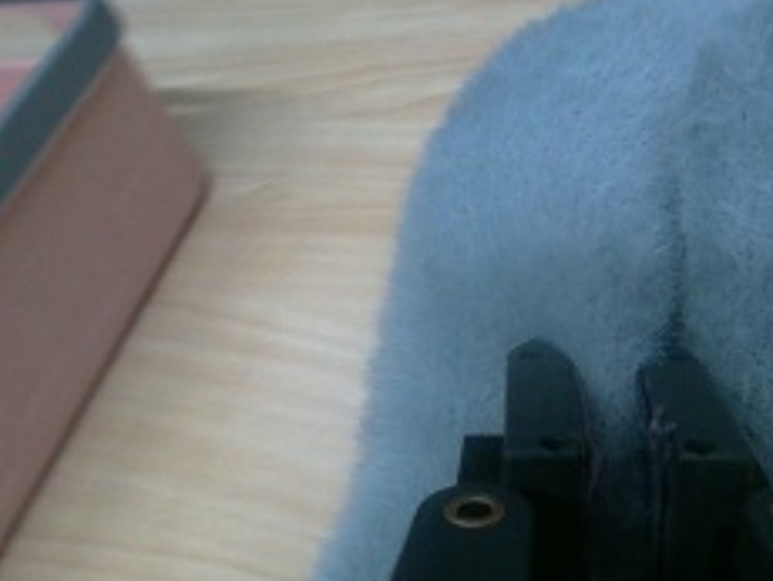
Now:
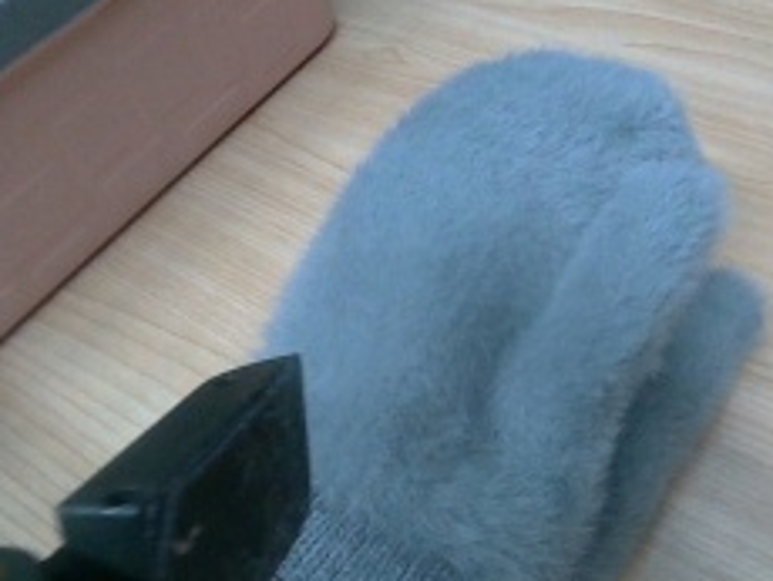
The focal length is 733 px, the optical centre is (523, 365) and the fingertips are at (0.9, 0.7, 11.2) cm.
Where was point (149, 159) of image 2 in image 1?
[63, 377]
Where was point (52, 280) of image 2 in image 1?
out of view
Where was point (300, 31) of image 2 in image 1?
[177, 196]
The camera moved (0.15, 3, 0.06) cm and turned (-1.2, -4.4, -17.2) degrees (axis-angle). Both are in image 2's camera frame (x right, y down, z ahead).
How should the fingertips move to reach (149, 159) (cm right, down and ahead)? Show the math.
In image 1: (63, 377)
Lens distortion: small
Without the rotation = (63, 377) rotated by (1.2, 4.4, 17.2) degrees = (155, 239)
Disparity in y = 239 − 159 = 80 px
Pixels from centre = 239 − 365 = -126 px
Depth = (focal length × move down − pixels from centre × move ahead) ÷ disparity = (733 × 3 − (-126) × 0.06) ÷ 80 = (2199 − (-7.56)) ÷ 80 = 2206.56 ÷ 80 = 27.6 cm
Right of the camera = (x − centre x) × depth ÷ focal length = (149 − 523) × 27.6 ÷ 733 = -14.1 cm
Down from the camera = (y − centre y) × depth ÷ focal length = (159 − 365) × 27.6 ÷ 733 = -7.8 cm
From the fingertips = (right, down, depth) − fingertips = (-14.1, -7.8, 27.6) − (0.9, 0.7, 11.2) = (-15.0, -8.5, 16.4) cm
Is that point where the fingertips would close? no
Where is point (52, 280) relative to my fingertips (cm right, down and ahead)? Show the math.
In image 1: out of view, so can't triangulate
Depth by eye ≈ 25.7 cm
Right of the camera ≈ -16.7 cm
Down from the camera ≈ -3.0 cm
From the fingertips = (right, down, depth) − fingertips = (-16.7, -3.0, 25.7) − (0.9, 0.7, 11.2) = (-17.6, -3.7, 14.5) cm
Is that point where the fingertips would close? no
